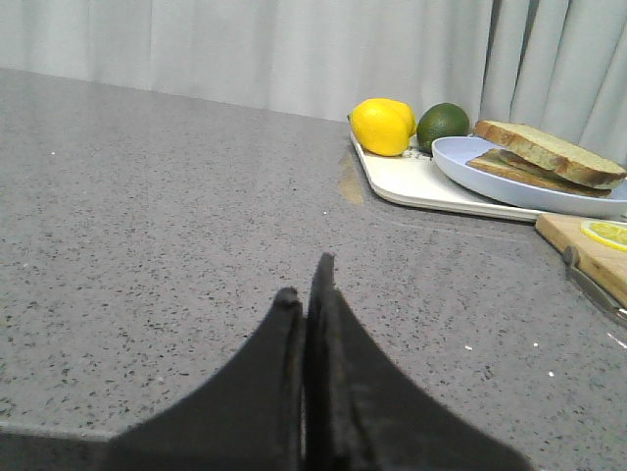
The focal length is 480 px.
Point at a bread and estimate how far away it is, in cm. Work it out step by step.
Location: (491, 162)
Opposite edges: (481, 156), (602, 196)
Apparent span = √((602 - 481)² + (196 - 156)²) = 127 px
Real span ≈ 13.3 cm
Depth = focal length · real span / apparent span = 480 · 13.3 / 127 = 50.3 cm
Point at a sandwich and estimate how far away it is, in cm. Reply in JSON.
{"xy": [539, 159], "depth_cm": 50.3}
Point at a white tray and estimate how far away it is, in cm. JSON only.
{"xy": [408, 181], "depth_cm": 53.3}
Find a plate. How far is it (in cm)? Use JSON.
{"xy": [460, 146], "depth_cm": 62.8}
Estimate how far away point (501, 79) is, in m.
0.759
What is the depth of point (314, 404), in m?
0.090
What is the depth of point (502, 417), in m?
0.224
